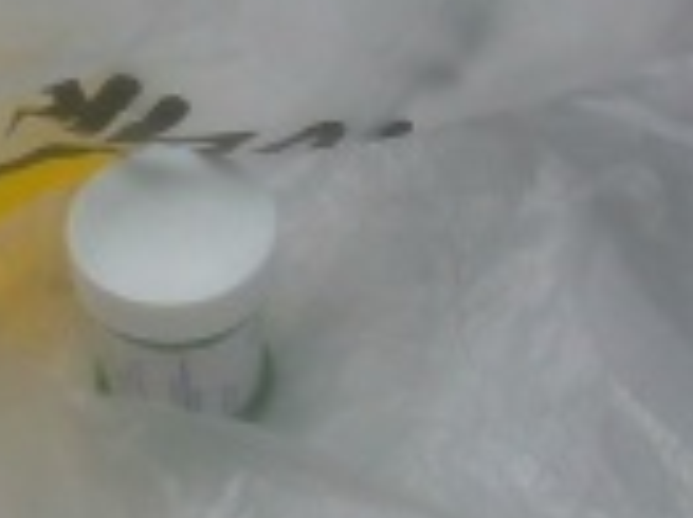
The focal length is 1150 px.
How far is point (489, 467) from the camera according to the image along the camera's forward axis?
0.241 metres

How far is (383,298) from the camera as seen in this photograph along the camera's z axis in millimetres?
264

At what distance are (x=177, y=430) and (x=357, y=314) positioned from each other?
4.9cm

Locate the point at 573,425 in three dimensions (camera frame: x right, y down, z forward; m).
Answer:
(0.049, 0.036, 0.250)

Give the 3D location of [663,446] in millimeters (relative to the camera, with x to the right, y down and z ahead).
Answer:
(67, 40, 248)

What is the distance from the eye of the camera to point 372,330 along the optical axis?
0.259 meters

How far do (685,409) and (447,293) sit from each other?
0.190 ft

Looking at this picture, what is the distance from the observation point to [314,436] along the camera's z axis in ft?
0.795

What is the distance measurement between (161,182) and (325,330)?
0.183 ft

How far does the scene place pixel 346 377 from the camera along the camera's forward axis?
9.91 inches

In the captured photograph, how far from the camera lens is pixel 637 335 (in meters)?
0.266

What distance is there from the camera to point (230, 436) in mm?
241

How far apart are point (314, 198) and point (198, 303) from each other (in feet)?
0.239

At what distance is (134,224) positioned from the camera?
21.8cm

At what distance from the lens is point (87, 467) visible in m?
0.235

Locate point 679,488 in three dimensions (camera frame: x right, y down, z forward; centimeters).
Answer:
(6.9, 4.8, 24.3)
